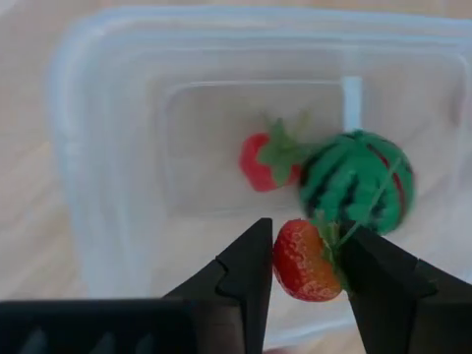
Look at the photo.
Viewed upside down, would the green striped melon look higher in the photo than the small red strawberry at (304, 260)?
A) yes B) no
B
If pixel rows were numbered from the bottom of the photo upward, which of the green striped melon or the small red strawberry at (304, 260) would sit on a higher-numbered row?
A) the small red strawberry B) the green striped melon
B
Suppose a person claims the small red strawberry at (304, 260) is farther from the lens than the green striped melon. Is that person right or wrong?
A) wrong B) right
A
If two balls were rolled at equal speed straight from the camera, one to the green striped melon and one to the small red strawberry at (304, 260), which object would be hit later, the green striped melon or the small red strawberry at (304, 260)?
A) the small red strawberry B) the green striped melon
B
